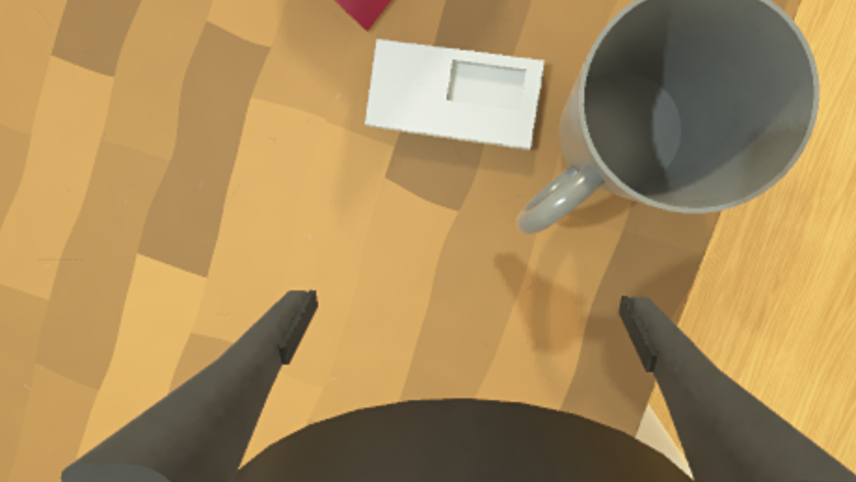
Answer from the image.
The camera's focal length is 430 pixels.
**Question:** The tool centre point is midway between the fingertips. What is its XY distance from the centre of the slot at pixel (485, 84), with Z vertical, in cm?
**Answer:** Roughly 8.7 cm

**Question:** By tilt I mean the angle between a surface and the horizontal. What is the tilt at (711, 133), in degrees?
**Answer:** Roughly 86 deg

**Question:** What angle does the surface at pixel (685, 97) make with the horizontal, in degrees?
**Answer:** Roughly 86 deg

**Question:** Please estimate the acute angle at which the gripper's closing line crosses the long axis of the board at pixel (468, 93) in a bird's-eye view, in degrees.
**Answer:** Roughly 8 deg

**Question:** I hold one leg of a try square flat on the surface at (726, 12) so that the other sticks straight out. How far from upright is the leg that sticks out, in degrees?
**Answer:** Roughly 87 deg

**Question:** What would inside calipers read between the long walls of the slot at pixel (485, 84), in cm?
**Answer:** Roughly 2.2 cm

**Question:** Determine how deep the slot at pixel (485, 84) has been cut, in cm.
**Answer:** Roughly 0.6 cm

